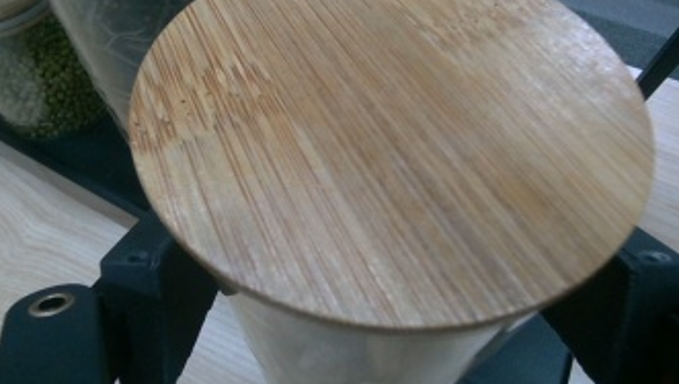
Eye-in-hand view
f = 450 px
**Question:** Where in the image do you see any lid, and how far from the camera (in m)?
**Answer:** (x=390, y=126), 0.064m

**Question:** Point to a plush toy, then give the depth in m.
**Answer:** No plush toy in this image.

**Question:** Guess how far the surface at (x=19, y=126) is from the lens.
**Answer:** ~0.247m.

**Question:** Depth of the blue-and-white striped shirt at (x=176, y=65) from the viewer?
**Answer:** No blue-and-white striped shirt in view.

